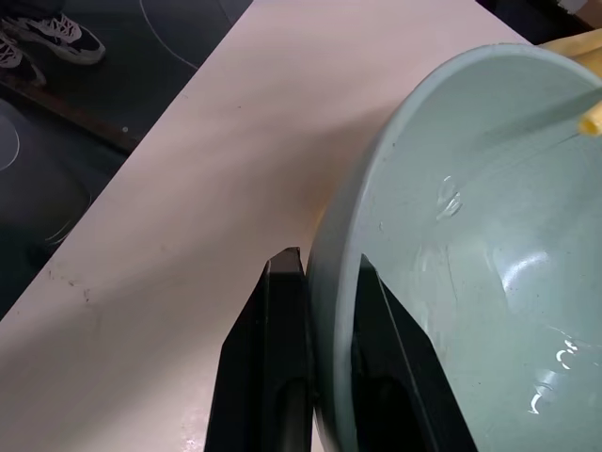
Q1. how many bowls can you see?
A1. there is one bowl.

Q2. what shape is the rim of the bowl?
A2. rounded and curved

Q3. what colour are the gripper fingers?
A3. the gripper fingers are black.

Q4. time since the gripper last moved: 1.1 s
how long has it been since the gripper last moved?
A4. it has been 1.1 s since the gripper last moved.

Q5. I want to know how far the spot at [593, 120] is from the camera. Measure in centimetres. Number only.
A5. 10.3

